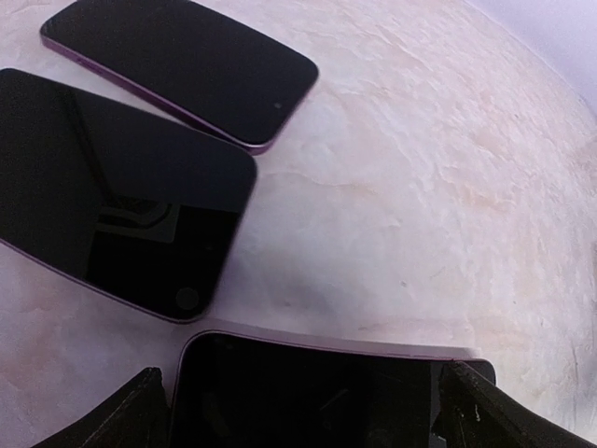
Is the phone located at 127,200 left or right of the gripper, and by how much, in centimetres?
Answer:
left by 6.2 cm
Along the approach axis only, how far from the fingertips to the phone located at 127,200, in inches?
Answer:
about 1.4 in
